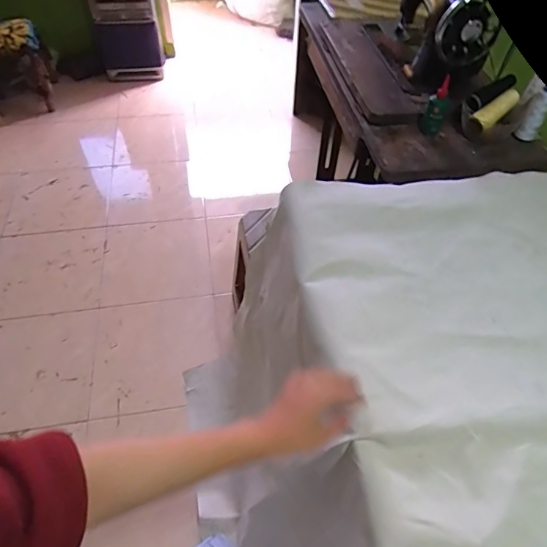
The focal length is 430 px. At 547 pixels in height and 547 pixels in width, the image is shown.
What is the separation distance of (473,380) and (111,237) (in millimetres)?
1443

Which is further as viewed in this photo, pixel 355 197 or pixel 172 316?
pixel 172 316

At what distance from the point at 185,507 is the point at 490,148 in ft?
3.60

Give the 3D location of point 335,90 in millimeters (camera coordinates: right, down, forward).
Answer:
(155, -457, 1074)

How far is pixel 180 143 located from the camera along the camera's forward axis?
207.5 cm

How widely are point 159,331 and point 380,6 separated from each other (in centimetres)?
121.9

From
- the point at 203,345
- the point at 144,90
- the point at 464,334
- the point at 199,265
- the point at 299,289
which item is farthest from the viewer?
the point at 144,90

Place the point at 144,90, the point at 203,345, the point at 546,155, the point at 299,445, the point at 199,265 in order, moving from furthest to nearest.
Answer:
the point at 144,90 > the point at 199,265 > the point at 203,345 > the point at 546,155 > the point at 299,445

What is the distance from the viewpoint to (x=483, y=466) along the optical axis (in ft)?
1.60

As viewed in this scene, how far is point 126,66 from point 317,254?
2.00 m

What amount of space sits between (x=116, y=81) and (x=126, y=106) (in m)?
0.20

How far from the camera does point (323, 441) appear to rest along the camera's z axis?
0.49 m

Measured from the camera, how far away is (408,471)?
485 mm

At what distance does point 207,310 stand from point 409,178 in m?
0.86

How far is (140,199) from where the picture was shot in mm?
1791

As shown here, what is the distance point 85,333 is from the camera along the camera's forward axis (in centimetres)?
141.4

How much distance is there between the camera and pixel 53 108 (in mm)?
2098

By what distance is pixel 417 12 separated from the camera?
42.80 inches

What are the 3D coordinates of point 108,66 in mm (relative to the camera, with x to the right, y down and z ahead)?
(-851, -1071, 2220)

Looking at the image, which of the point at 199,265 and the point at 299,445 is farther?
the point at 199,265

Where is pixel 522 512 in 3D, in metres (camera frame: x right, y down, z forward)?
(0.267, 0.257, 0.461)

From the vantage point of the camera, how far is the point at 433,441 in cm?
50.6
